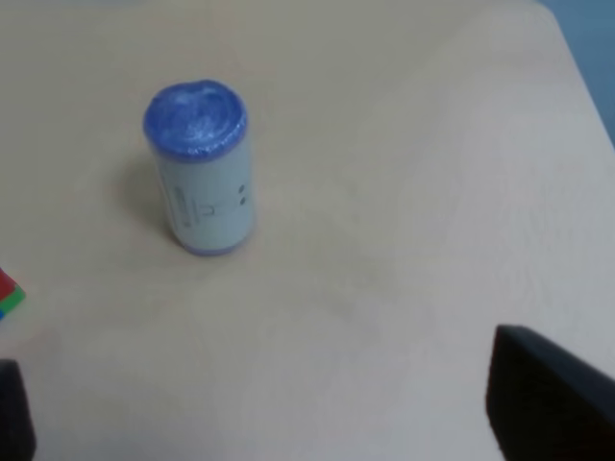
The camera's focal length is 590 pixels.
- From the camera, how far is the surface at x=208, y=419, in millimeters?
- Maybe 377 millimeters.
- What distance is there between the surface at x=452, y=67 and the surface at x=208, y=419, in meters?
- Somewhere around 0.403 meters.
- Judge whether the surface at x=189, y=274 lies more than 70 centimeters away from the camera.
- No
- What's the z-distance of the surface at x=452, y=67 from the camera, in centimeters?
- Somewhere near 57.9 centimeters.
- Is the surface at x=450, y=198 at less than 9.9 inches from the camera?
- No
